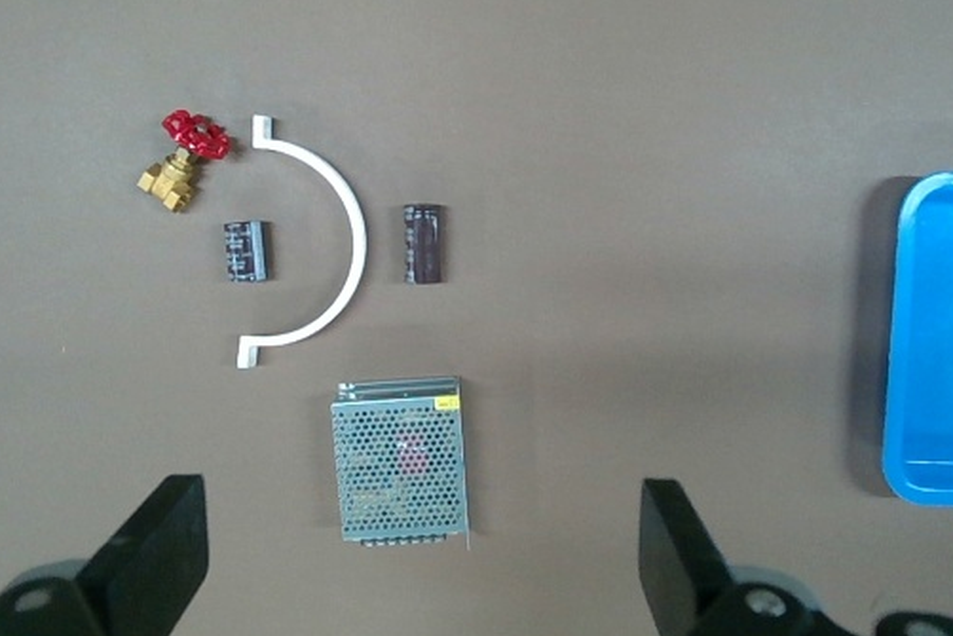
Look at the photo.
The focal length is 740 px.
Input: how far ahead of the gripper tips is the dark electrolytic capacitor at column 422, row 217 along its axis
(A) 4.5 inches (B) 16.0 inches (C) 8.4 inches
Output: (B) 16.0 inches
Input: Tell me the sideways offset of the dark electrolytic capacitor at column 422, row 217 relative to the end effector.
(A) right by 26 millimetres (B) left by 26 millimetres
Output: (B) left by 26 millimetres
